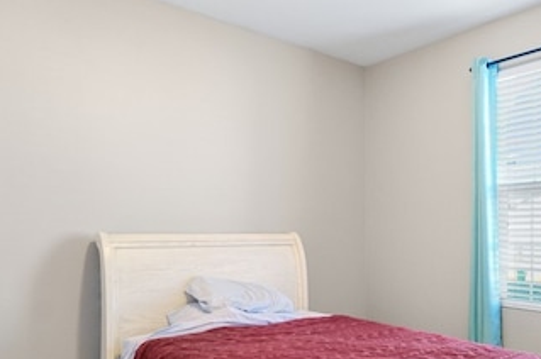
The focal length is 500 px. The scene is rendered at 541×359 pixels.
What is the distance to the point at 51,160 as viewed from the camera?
2.80 metres

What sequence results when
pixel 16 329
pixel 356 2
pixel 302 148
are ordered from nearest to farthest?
pixel 16 329 < pixel 356 2 < pixel 302 148

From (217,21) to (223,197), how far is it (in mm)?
1146

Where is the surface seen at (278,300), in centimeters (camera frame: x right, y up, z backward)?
(6, -75, -300)

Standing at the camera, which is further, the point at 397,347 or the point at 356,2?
the point at 356,2

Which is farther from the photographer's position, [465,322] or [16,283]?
[465,322]

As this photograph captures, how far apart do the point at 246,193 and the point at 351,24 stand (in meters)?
1.33

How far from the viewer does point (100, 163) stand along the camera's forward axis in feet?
9.66

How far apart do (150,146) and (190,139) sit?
0.28 metres

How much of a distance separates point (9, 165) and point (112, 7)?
42.2 inches

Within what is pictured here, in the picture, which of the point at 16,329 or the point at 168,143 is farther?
the point at 168,143

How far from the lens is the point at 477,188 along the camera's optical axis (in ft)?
10.1

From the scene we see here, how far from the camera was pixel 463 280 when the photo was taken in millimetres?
3245

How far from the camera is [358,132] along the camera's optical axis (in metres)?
4.15

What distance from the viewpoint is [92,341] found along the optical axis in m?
2.80

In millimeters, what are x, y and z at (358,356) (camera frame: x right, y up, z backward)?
(367, -735, -1969)

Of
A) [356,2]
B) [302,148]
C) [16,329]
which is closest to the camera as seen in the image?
[16,329]

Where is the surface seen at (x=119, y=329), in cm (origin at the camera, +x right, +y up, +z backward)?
(-79, -80, -266)

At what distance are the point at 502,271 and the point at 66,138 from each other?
2.71 m

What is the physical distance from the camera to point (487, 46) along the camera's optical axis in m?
3.29

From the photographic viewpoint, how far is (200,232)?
325cm

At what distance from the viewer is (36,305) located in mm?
2677

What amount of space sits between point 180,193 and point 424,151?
176 cm
